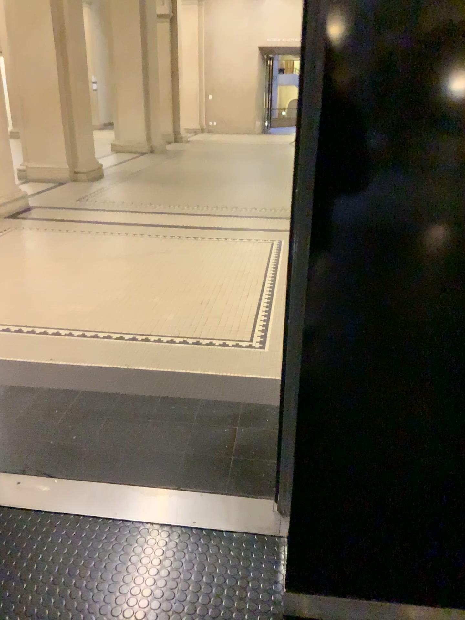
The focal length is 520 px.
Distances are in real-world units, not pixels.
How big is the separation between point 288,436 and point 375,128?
0.96 meters

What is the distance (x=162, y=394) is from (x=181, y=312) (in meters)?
1.02

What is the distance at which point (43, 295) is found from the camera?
12.3 feet

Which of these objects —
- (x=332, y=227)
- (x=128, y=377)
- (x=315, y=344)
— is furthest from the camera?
(x=128, y=377)

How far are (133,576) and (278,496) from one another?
0.54 meters

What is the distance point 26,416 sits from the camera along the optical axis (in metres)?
2.34

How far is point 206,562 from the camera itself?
5.39ft

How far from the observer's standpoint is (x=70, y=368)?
2744 millimetres

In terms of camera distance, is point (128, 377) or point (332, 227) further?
point (128, 377)

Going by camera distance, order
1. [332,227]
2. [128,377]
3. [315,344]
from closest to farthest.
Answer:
1. [332,227]
2. [315,344]
3. [128,377]

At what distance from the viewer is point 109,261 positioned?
4.50 metres

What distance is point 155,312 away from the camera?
348 cm

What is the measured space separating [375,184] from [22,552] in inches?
61.5

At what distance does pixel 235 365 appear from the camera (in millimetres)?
2807

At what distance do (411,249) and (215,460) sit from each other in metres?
1.33

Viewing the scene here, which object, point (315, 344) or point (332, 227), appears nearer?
point (332, 227)

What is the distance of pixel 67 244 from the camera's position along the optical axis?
16.3 ft

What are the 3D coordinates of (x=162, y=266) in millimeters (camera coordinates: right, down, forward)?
(-589, -313, 4383)

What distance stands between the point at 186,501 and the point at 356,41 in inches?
61.5

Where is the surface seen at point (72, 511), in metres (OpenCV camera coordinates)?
(-0.56, 0.74, 1.82)

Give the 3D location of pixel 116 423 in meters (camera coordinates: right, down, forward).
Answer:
(-0.51, 0.54, 2.30)

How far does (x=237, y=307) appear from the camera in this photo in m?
3.56
